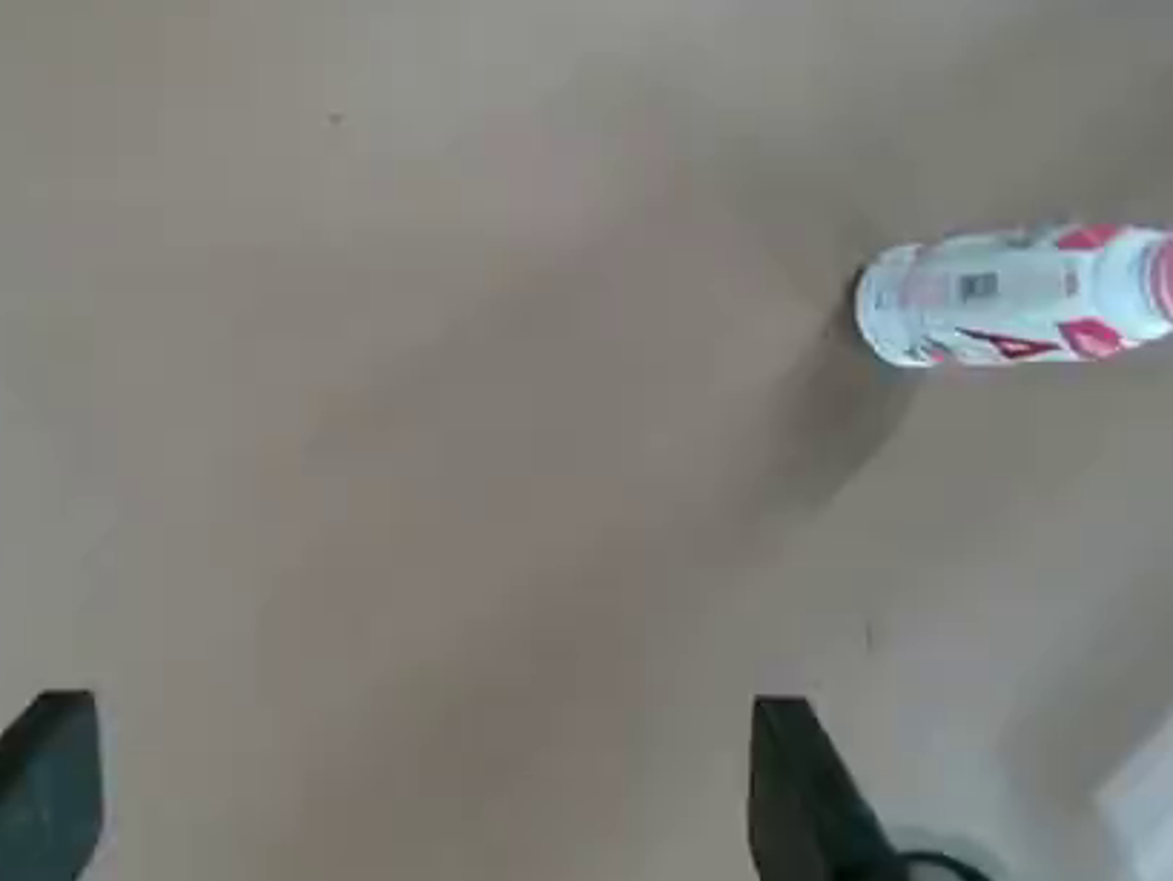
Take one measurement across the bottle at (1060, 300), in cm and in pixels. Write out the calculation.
Actual size ≈ 6.0 cm
Edges: (1057, 224), (1064, 359)
Apparent size = sqrt((1064 - 1057)^2 + (359 - 224)^2) = 135 px
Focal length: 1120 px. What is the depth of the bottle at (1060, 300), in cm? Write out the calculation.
Depth = focal length * actual size / apparent size = 1120 * 6.0 / 135 = 49.8 cm
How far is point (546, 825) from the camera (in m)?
0.556
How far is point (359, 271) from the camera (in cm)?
53.2
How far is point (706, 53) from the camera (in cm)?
58.8
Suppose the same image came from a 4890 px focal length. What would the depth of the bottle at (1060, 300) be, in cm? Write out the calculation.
Depth = focal length * actual size / apparent size = 4890 * 6.0 / 135 = 217.3 cm
